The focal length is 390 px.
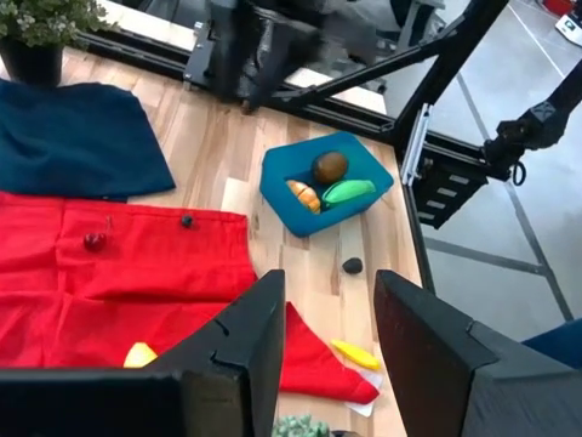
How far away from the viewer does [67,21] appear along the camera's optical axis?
0.485m

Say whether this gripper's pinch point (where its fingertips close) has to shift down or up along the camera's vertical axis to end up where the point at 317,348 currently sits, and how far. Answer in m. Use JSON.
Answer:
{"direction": "down", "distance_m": 0.135}

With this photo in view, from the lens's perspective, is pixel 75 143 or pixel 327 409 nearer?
pixel 327 409

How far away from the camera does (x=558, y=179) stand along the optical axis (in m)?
2.982

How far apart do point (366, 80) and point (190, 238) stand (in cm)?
41.7

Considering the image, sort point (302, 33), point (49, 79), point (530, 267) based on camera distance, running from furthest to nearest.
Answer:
point (530, 267), point (49, 79), point (302, 33)

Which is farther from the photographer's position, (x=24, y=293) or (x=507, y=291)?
(x=507, y=291)

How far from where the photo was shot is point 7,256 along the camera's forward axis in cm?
41.7

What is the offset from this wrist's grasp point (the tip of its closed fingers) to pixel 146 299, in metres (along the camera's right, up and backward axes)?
(-0.170, -0.068, -0.320)

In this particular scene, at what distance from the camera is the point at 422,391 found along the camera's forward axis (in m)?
0.075

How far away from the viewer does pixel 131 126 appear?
591 mm

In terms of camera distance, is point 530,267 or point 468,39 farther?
point 530,267

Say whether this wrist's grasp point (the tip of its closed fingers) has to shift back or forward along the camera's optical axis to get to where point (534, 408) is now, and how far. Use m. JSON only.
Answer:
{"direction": "back", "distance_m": 0.064}

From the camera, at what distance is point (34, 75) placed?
56.1 centimetres

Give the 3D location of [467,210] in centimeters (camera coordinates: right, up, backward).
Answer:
(105.4, 4.7, -231.4)

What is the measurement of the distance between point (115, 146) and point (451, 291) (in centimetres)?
170.3

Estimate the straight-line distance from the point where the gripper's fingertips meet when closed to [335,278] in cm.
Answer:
44.5

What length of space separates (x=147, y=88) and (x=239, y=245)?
1.113 ft

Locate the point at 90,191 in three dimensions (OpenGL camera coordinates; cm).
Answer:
(-25.0, 3.4, -49.5)

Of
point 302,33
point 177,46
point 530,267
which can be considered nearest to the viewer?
point 302,33

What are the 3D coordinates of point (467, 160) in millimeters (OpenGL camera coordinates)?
(377, 123, -828)

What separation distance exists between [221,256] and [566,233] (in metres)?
2.785

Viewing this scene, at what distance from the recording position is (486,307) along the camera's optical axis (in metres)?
1.856

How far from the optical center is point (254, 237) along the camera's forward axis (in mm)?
547

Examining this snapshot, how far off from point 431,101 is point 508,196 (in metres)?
2.215

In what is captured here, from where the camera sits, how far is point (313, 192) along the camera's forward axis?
0.584 metres

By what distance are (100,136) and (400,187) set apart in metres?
0.505
